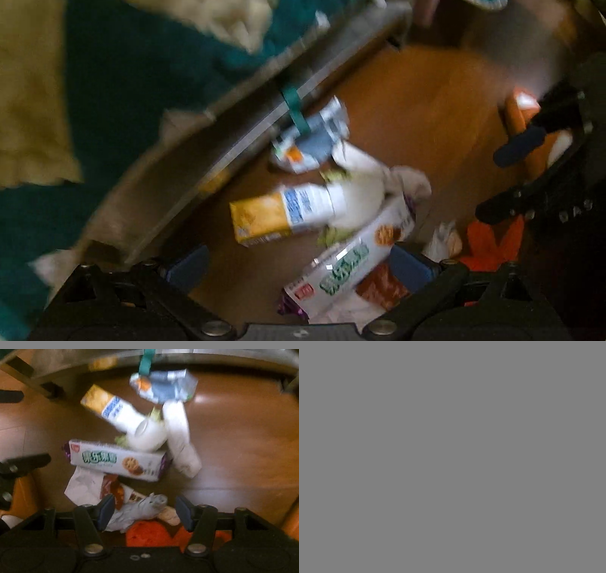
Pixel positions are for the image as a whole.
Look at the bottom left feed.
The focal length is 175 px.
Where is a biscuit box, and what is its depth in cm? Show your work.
Pixel: (116, 460)
Edges: (116, 474), (119, 447)
Apparent size = √((119 - 116)² + (474 - 447)²) = 27 px
Real size ≈ 4.6 cm
Distance from the camera = focal length · real size / apparent size = 175 · 4.6 / 27 = 29.8 cm
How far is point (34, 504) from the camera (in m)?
0.348
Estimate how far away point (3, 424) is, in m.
0.432
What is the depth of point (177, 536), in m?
0.282
